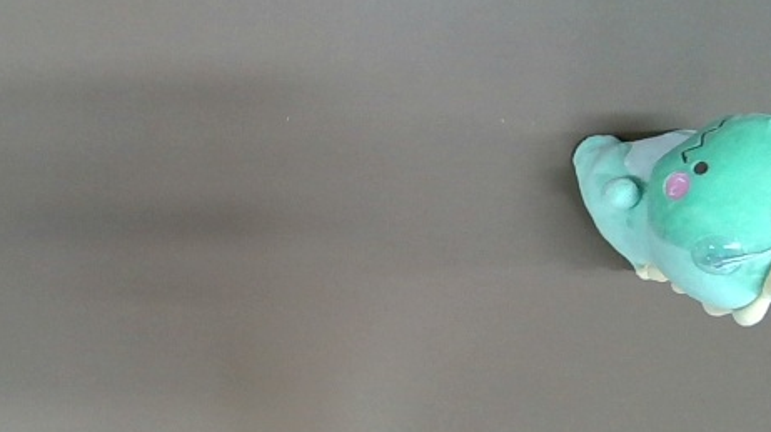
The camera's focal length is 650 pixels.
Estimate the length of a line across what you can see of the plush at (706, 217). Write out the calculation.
True size ≈ 12.2 cm
Endpoints: (694, 131), (720, 314)
Size in pixels = √((720 - 694)² + (314 - 131)²) = 185 px
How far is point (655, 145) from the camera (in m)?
0.468
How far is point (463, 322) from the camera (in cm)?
60.4
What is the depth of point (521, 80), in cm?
52.2
